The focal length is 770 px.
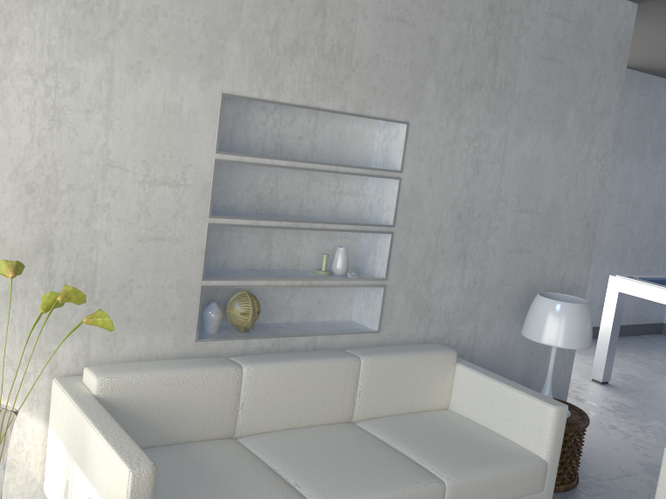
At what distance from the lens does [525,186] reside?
13.1ft

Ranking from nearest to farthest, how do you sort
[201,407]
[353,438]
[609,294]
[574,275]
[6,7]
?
[6,7]
[201,407]
[353,438]
[574,275]
[609,294]

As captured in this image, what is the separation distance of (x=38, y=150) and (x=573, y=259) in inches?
115

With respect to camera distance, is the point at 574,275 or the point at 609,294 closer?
the point at 574,275

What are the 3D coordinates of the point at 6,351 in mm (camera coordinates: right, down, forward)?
(-1130, 352, 2708)

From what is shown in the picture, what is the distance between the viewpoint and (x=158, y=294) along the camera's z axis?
2.98 meters

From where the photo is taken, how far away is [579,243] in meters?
4.34

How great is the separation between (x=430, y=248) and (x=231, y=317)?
3.41 feet

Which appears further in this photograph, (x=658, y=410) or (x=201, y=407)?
(x=658, y=410)

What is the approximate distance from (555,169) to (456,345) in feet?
3.56

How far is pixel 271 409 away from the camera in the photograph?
308cm

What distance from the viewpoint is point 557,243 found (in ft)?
13.9

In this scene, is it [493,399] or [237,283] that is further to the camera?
[493,399]

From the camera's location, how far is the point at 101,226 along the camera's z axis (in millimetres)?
2810

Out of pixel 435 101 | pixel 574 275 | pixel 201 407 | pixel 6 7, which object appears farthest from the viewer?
pixel 574 275

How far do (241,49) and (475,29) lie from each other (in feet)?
4.02

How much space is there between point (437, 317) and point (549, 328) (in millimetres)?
539

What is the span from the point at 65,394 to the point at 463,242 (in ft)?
6.63

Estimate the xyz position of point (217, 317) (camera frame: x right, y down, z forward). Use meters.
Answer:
(-0.48, 0.29, 3.23)

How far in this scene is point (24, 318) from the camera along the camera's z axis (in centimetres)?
272

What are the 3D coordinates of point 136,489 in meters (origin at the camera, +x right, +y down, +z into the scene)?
(-0.54, 0.67, 2.16)

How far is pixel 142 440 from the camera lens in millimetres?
2798

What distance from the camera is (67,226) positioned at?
108 inches
